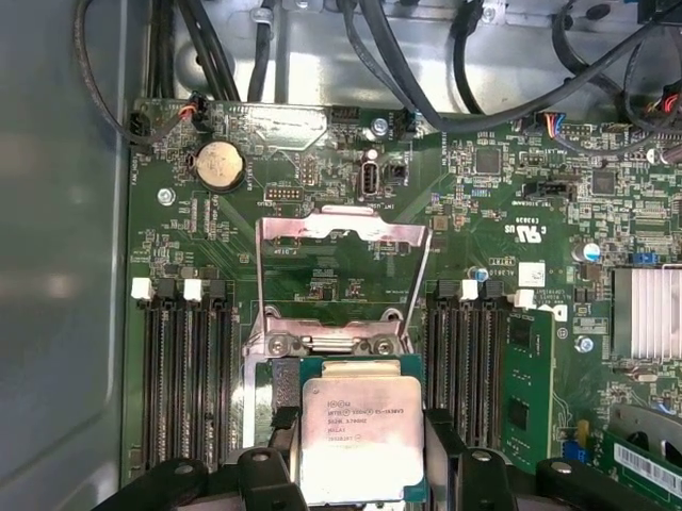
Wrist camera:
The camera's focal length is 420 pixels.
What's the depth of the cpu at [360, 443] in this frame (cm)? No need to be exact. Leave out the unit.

15

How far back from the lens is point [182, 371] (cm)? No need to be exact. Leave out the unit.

18

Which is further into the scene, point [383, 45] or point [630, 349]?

point [630, 349]

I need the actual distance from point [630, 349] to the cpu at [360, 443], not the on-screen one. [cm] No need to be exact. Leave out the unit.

13

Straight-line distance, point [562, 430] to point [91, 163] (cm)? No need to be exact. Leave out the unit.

23

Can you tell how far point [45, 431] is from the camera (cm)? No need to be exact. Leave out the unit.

13

